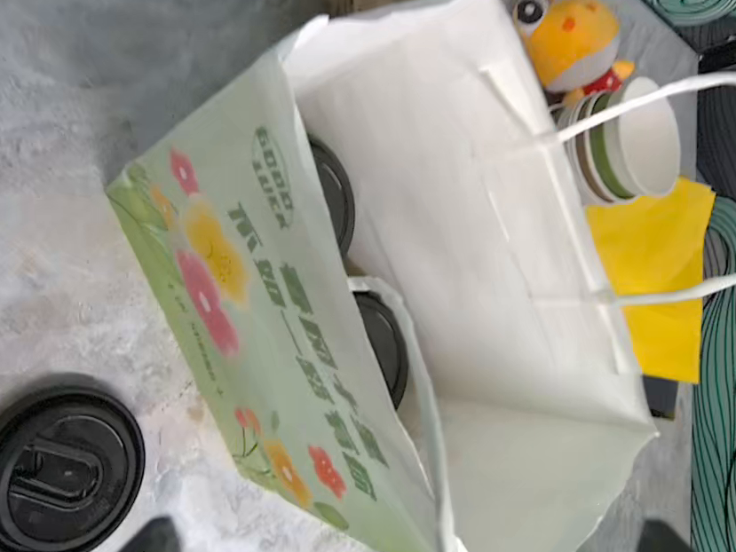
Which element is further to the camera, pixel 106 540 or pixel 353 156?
pixel 106 540

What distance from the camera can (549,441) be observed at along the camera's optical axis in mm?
315

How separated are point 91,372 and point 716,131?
95.9cm

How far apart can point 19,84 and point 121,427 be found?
8.10 inches

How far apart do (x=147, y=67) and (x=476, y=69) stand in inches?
10.31

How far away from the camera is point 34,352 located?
0.376 metres

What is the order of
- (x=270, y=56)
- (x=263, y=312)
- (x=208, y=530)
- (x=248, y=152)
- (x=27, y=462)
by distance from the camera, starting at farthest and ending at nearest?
1. (x=208, y=530)
2. (x=27, y=462)
3. (x=263, y=312)
4. (x=248, y=152)
5. (x=270, y=56)

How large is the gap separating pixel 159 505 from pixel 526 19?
538 millimetres

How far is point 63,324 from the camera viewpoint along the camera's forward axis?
1.262 feet

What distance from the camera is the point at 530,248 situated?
0.292m

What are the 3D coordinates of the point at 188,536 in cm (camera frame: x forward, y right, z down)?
(42.4, -11.6, 15.7)

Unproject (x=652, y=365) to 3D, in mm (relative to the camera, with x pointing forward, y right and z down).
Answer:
(666, 322, 91)

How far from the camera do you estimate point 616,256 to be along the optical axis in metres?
0.646

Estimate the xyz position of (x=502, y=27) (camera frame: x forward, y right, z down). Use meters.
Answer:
(0.236, 0.056, -0.097)

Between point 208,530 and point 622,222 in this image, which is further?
point 622,222

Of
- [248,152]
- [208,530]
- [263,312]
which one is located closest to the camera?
[248,152]

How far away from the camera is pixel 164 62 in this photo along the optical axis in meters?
0.423

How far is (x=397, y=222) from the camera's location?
0.361 meters

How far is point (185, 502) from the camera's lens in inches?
16.66

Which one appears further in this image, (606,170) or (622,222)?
(622,222)

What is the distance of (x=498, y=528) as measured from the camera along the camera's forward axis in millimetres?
271

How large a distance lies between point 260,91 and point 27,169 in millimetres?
255

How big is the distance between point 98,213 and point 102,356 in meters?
0.085
